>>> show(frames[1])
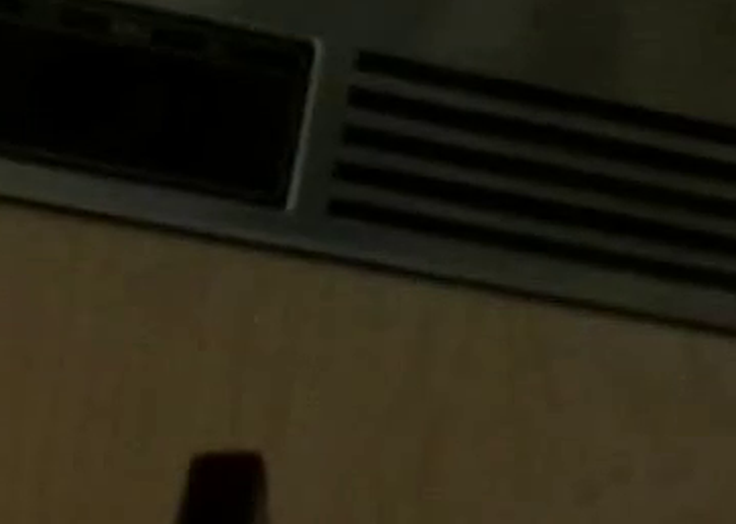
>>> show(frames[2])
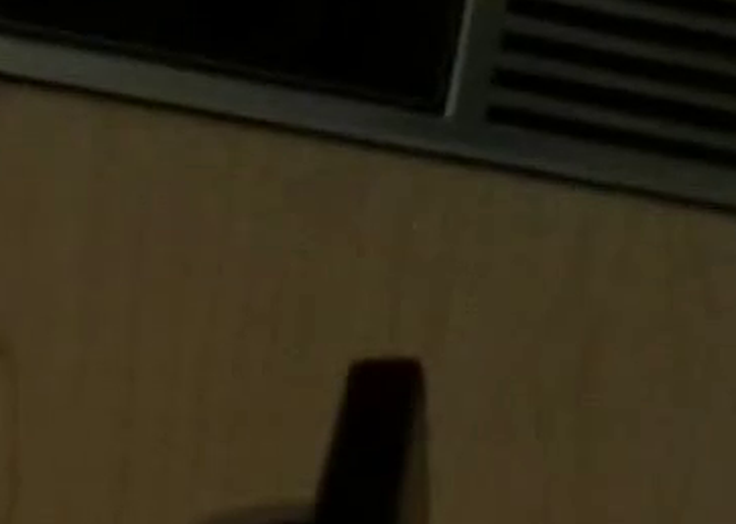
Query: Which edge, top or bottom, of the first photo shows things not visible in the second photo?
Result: top
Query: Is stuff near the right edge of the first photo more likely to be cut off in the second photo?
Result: yes
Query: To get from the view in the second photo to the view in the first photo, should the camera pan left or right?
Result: right
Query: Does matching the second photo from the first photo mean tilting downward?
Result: yes
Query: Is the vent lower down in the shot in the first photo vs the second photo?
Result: yes
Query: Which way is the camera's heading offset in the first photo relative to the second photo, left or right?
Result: right
